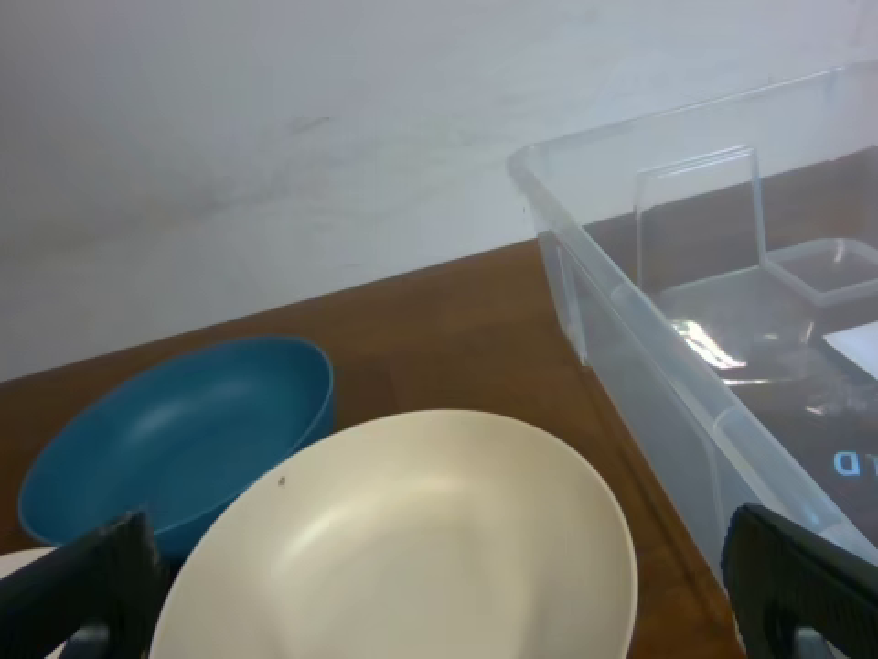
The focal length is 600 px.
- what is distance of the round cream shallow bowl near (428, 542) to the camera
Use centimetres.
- 31.3 centimeters
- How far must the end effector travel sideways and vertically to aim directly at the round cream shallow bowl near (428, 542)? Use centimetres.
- Left 1.0 centimeters, down 16.6 centimeters
